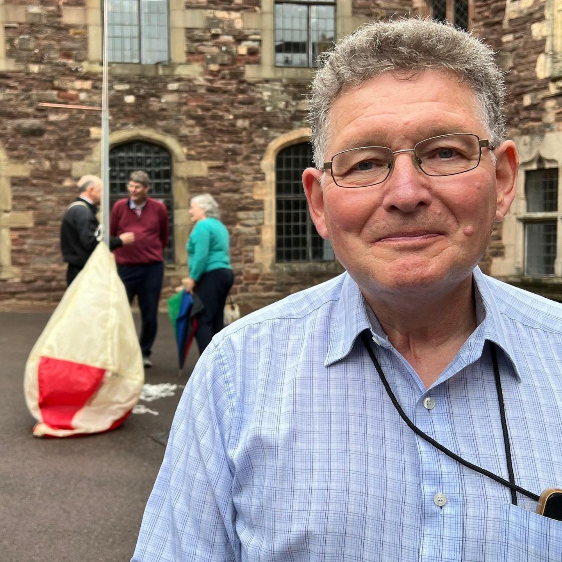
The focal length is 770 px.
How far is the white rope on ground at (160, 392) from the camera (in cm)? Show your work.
Opposite edges: (140, 393), (174, 393)
Real size ≈ 29.3 cm
Size in pixels = 174 - 140 = 34 px
Depth = focal length × real size / size in pixels = 770 × 29.3 / 34 = 663.6 cm
